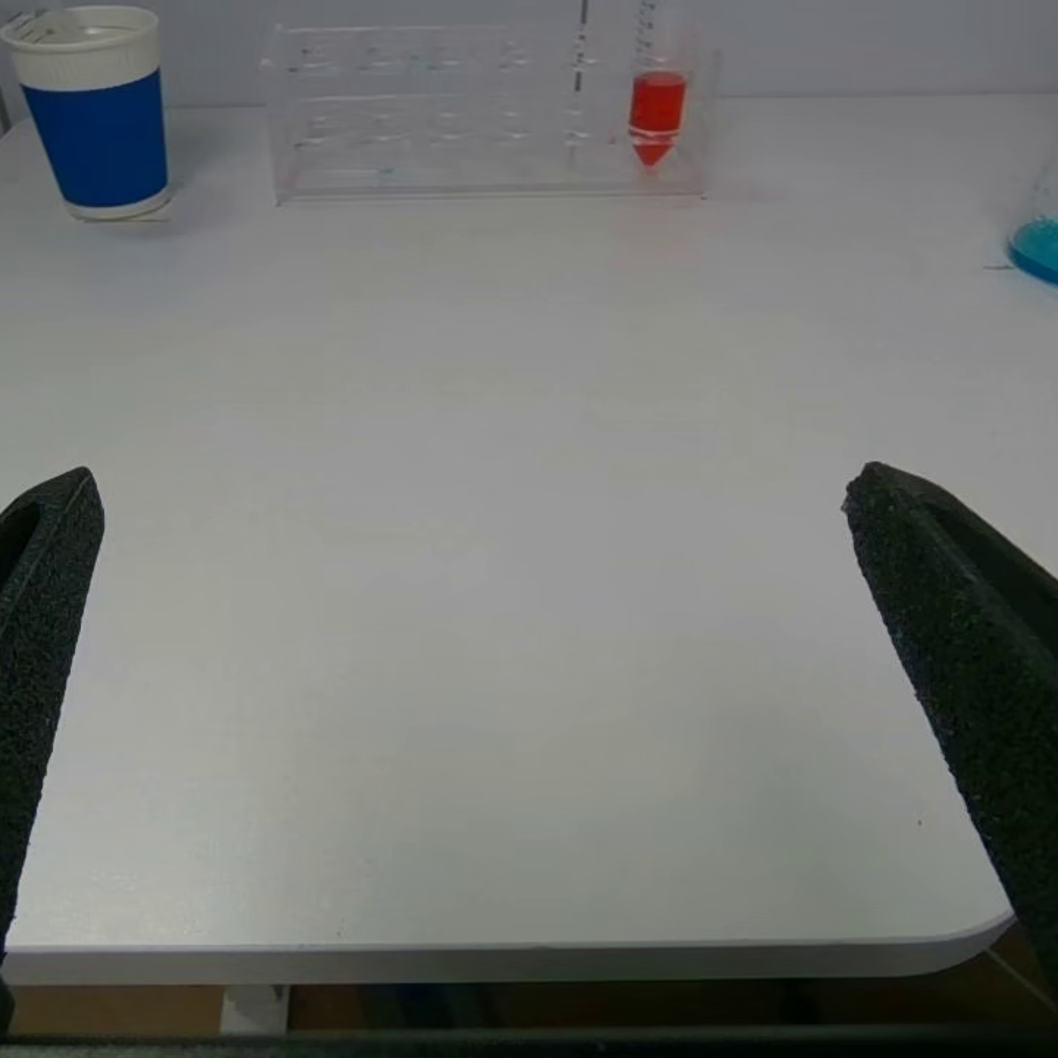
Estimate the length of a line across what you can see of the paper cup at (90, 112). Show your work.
Physical span ≈ 6.3 cm
Endpoints: (34, 117), (160, 108)
Span in pixels = √((160 - 34)² + (117 - 108)²) = 126 px
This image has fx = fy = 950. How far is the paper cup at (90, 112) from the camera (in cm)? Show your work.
Distance from the camera = focal length · physical span / span in pixels = 950 · 6.3 / 126 = 47.5 cm
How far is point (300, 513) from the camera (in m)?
0.33
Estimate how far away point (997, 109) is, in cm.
61.8
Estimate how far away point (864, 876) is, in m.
0.22
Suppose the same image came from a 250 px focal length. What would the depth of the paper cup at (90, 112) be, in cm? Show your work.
Distance from the camera = focal length · physical span / span in pixels = 250 · 6.3 / 126 = 12.5 cm
